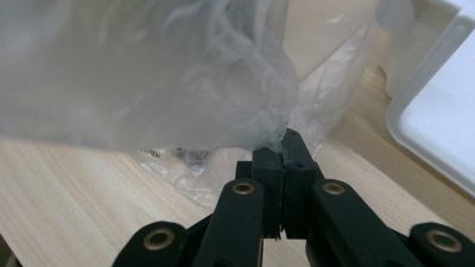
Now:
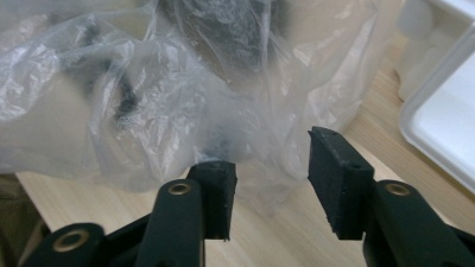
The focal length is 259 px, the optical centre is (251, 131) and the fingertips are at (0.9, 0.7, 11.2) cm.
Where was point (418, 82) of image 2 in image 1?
[405, 78]
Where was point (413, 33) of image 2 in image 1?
[395, 27]
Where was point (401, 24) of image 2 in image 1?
[381, 18]
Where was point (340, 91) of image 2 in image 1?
[326, 99]
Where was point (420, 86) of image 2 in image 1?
[407, 83]
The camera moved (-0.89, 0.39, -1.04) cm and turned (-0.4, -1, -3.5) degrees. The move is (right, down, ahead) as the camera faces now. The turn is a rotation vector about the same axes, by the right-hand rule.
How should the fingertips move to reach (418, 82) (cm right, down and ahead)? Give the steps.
Match in image 1: (405, 78)
Lens distortion: small
Without the rotation = (405, 78) rotated by (0.4, 1, 3.5) degrees = (414, 85)
Shift in x = 414 - 418 = -4 px, too small to triangulate
Depth by eye ≈ 13.9 cm
Right of the camera ≈ 9.1 cm
Down from the camera ≈ -2.7 cm
Offset = (right, down, depth) - fingertips = (9.1, -2.7, 13.9) - (0.9, 0.7, 11.2) = (8.2, -3.4, 2.7) cm
Would the fingertips close on that exact spot? no
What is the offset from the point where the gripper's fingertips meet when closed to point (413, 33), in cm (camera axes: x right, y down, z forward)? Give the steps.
Match in image 1: (395, 27)
Lens distortion: small
Without the rotation = (395, 27) rotated by (0.4, 1, 3.5) degrees = (408, 33)
Shift in x = 408 - 413 = -5 px, too small to triangulate
Depth by eye ≈ 11.8 cm
Right of the camera = (x - centre x) · depth / focal length = (413 - 251) · 11.8 / 259 = 7.4 cm
Down from the camera = (y - centre y) · depth / focal length = (33 - 131) · 11.8 / 259 = -4.5 cm
Offset = (right, down, depth) - fingertips = (7.4, -4.5, 11.8) - (0.9, 0.7, 11.2) = (6.5, -5.2, 0.6) cm
Would the fingertips close on that exact spot? no
